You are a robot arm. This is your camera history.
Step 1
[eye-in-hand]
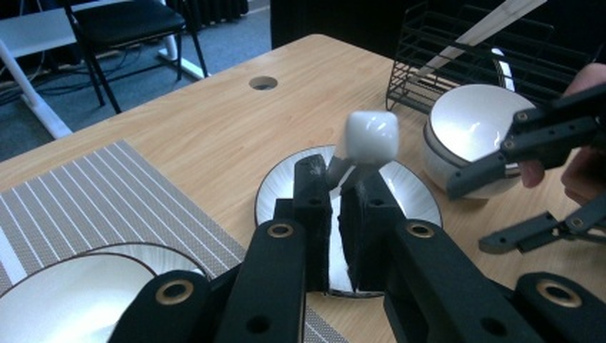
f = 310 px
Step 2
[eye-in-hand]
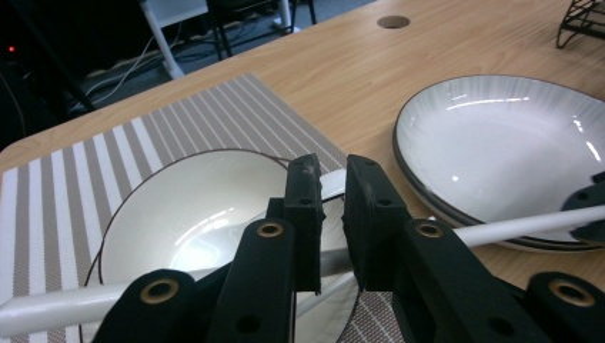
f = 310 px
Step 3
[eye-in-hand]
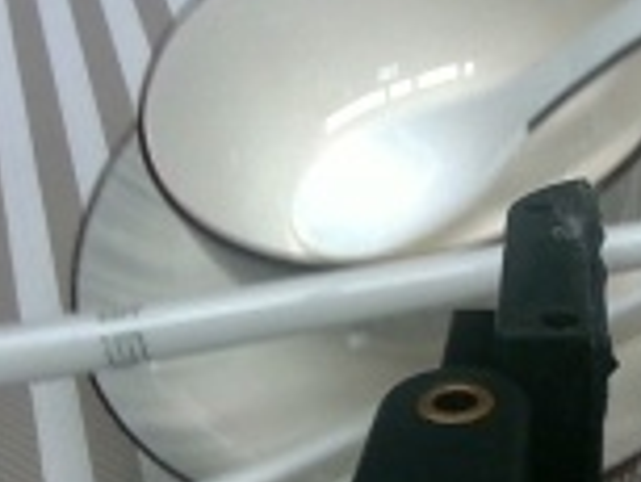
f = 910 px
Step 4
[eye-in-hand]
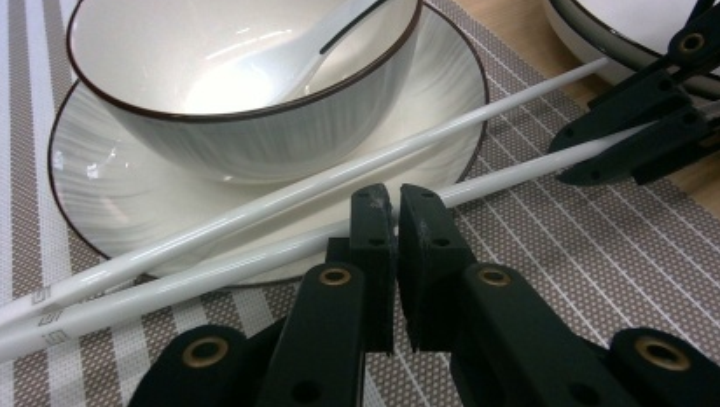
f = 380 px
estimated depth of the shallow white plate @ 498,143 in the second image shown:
27 centimeters
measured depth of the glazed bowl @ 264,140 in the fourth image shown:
10 centimeters
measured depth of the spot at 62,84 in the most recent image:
22 centimeters
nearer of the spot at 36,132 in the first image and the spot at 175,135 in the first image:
The spot at 175,135 in the first image
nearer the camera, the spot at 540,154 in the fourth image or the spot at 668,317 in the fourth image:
The spot at 668,317 in the fourth image
